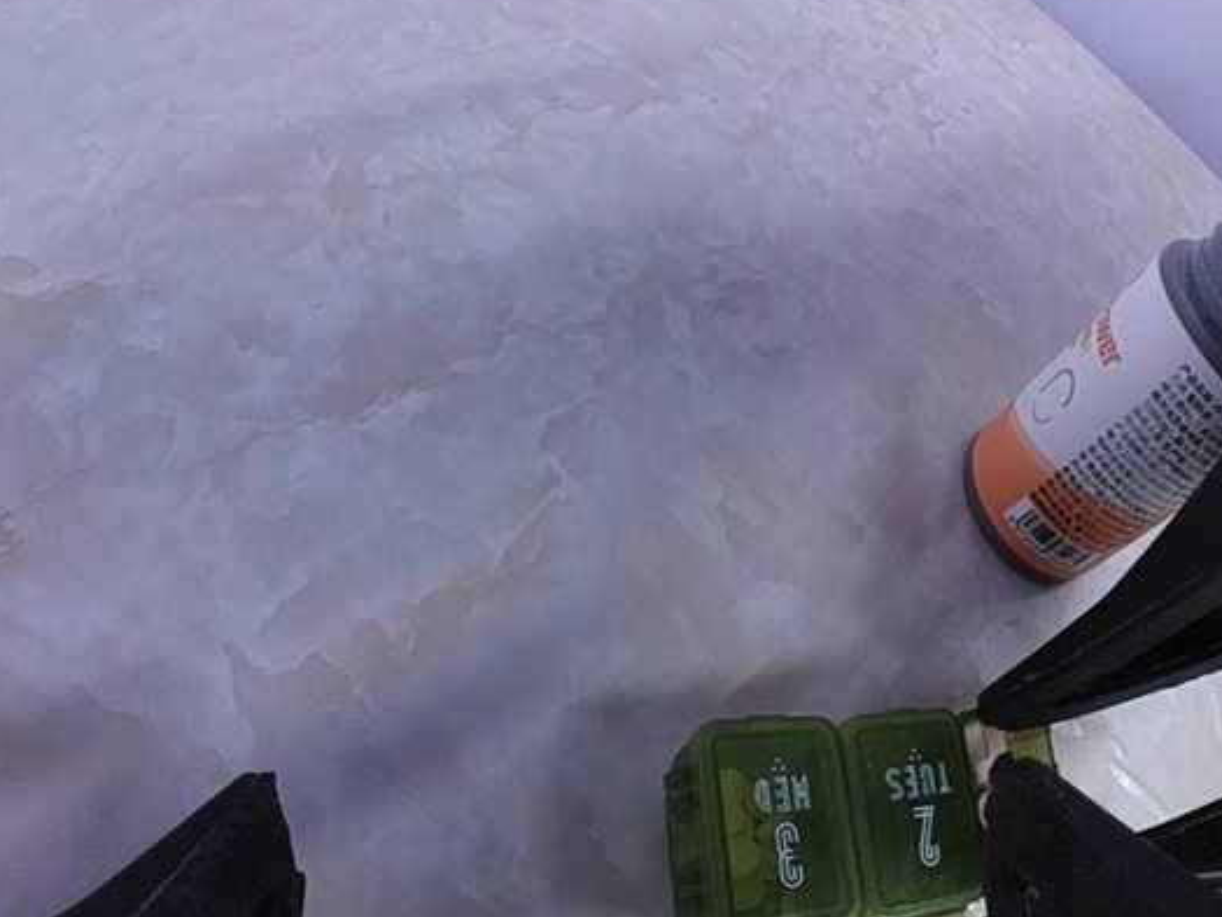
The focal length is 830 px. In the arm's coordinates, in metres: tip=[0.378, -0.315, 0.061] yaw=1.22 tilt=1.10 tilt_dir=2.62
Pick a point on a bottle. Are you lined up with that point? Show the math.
Bottle: at (1104, 446)
Spot straight below the gripper: (548, 855)
Error right in the image ≈ 0.118 m
Error up in the image ≈ 0.077 m
Image right, in the arm's axes = (cos(yaw), sin(yaw)) = (cos(1.22), sin(1.22)) = (0.344, 0.939)
Image up, in the arm's axes = (-sin(yaw), cos(yaw)) = (-0.939, 0.344)
Move = error right × image right + error up × image up = 0.118 × (0.344, 0.939) + 0.077 × (-0.939, 0.344) = (-0.032, 0.137) m
Goal = tip + move = (0.378, -0.315) + (-0.032, 0.137) = (0.346, -0.178) m
Length of the move = √((-0.032)² + 0.137²) = 0.141 m
Lined up (within 0.02 m)? 0.141 ≥ 0.02, so no
